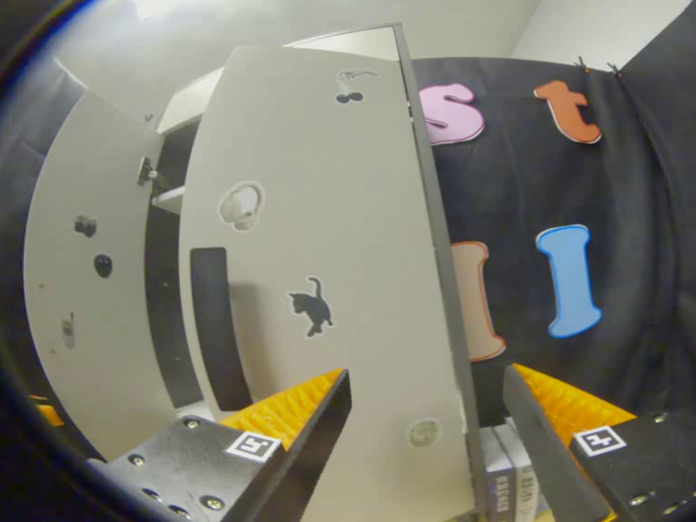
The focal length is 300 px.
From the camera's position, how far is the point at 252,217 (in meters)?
0.264

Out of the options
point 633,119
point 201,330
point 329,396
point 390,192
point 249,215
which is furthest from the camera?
point 633,119

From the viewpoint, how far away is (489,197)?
0.632 metres

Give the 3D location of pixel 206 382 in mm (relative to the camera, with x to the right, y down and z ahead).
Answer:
(-132, 117, 216)

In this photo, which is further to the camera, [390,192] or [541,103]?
[541,103]

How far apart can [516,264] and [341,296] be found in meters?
0.518

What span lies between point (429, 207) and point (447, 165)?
424 millimetres

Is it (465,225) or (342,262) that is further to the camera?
(465,225)

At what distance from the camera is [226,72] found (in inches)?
10.48

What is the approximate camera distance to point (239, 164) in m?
0.263

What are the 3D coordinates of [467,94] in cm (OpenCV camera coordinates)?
(30.9, -54.4, 66.0)

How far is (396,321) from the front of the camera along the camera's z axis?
0.289 meters

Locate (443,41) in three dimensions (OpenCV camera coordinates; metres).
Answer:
(0.527, -1.733, 1.410)

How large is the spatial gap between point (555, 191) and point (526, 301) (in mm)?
336

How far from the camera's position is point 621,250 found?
0.525 metres

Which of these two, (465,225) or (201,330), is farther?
(465,225)

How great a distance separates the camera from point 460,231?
25.34 inches

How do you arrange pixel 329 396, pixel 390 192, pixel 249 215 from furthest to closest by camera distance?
pixel 390 192 > pixel 249 215 > pixel 329 396

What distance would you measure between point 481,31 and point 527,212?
180.6cm

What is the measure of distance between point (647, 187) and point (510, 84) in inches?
22.11

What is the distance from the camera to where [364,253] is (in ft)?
0.965

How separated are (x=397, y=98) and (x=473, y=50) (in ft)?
6.610

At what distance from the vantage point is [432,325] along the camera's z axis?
297mm
